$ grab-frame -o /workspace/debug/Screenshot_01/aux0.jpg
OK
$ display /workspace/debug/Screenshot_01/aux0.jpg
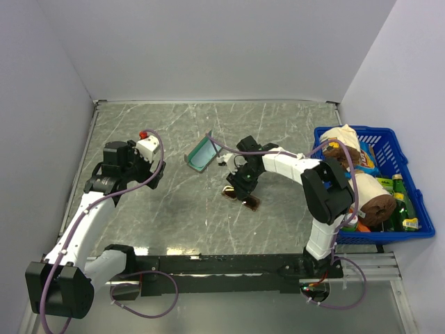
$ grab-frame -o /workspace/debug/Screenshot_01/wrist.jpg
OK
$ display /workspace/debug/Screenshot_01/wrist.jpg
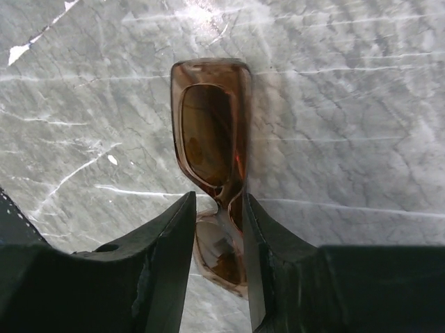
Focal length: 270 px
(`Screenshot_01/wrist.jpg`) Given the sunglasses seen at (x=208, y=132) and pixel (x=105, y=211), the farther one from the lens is pixel (x=105, y=211).
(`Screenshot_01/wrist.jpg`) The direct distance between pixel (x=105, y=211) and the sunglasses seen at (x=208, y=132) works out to 133 mm.
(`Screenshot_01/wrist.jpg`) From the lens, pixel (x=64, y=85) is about 171 mm away.
